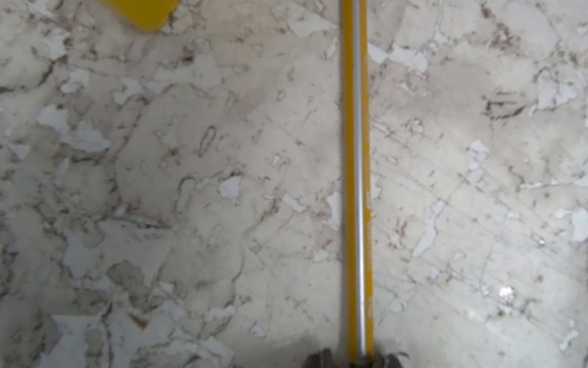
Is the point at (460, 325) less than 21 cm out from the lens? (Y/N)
Y
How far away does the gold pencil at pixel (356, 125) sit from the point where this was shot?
10.2 cm
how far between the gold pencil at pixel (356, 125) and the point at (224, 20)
5.2 cm
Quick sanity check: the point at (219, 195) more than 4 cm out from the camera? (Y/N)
Y
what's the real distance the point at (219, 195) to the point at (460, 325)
7.8 cm
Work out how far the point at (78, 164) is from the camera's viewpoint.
11.6 cm
